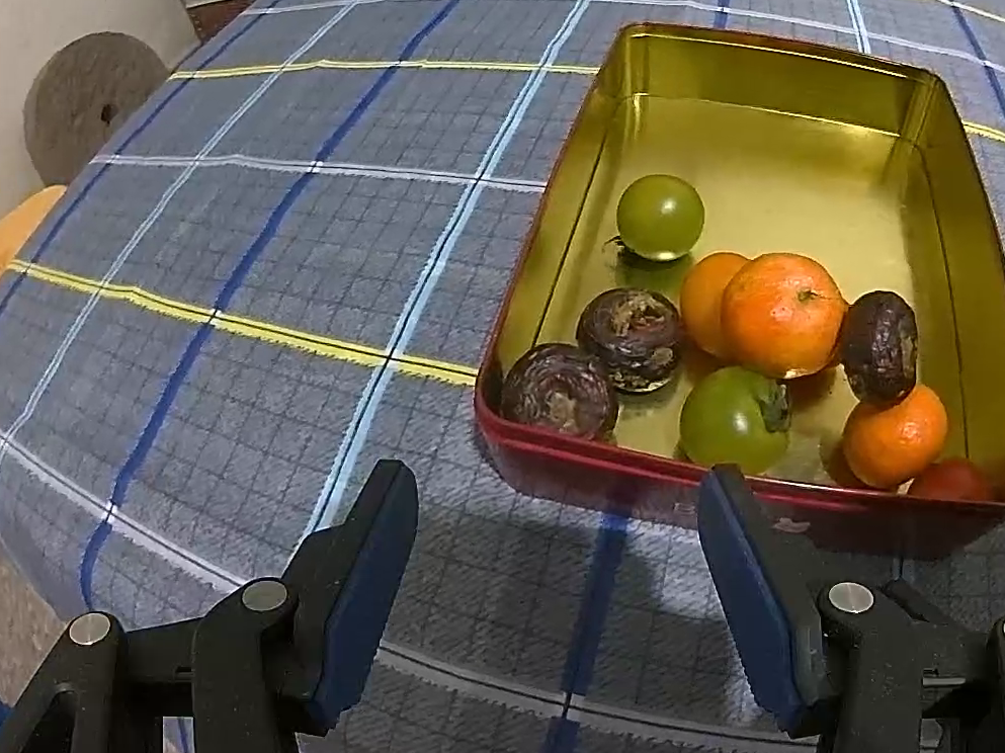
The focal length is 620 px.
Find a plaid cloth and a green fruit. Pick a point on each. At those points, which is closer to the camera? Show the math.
Plaid cloth: at (256, 305), depth ≈ 27.4 cm
Green fruit: at (661, 208), depth ≈ 24.2 cm
Compare the depths: 24.2 < 27.4
Closer: green fruit
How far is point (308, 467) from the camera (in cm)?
22.2
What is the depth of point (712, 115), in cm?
32.1
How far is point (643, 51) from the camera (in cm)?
30.8
